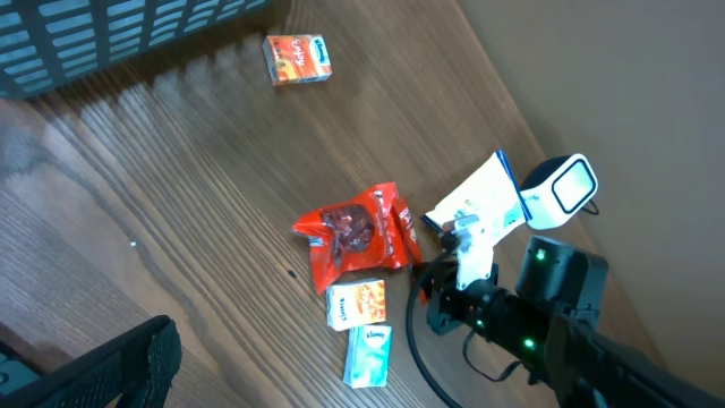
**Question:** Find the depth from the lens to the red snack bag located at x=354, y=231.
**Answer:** 0.431m

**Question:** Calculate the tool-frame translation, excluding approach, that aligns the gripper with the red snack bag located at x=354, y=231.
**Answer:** 0.010m left; 0.146m down

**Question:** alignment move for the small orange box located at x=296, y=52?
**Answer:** 0.080m left; 0.043m up

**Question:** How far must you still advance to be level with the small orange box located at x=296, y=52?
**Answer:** 0.400m

